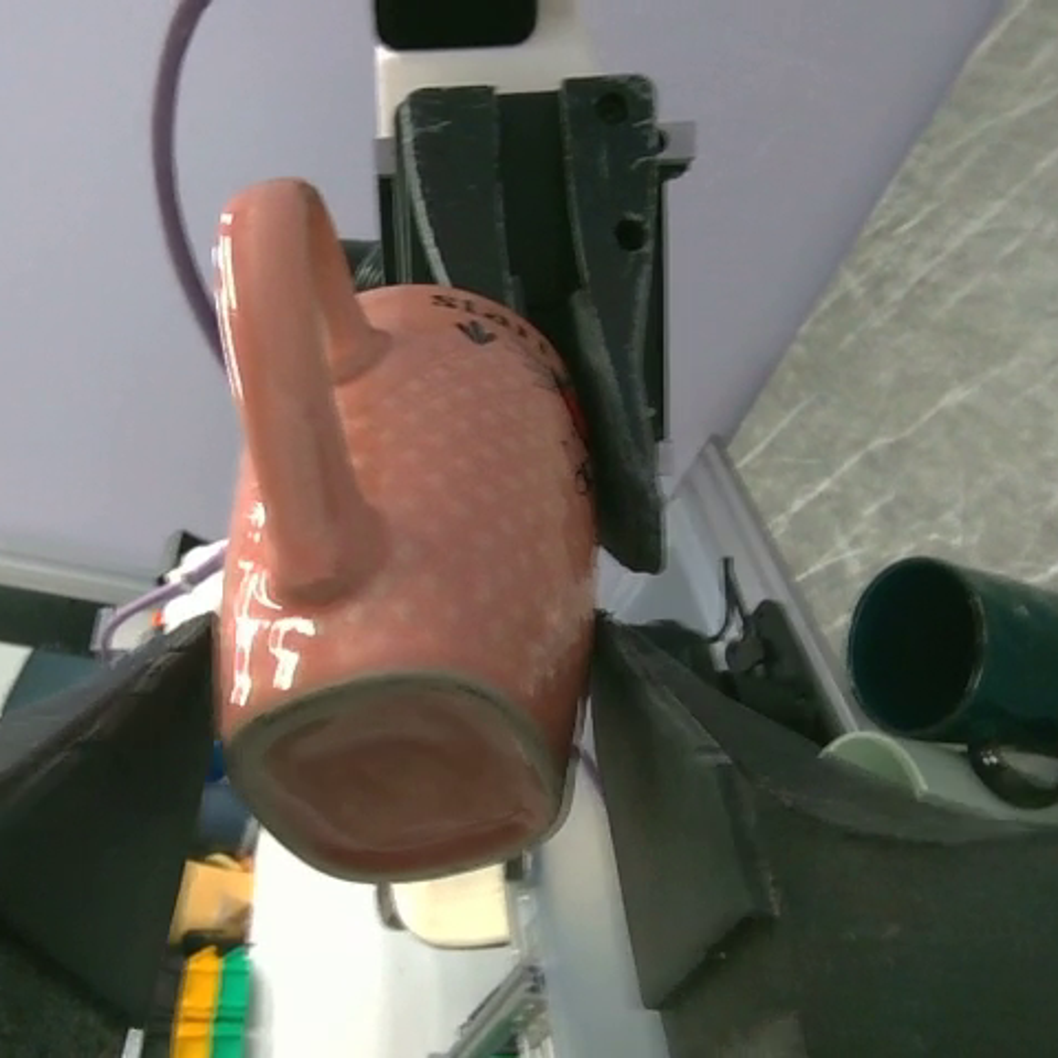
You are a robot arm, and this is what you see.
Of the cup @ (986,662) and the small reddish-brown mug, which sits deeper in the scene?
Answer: the cup
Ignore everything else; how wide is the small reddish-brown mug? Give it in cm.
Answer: 5.7 centimeters
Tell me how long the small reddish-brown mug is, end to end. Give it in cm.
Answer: 10.0 centimeters
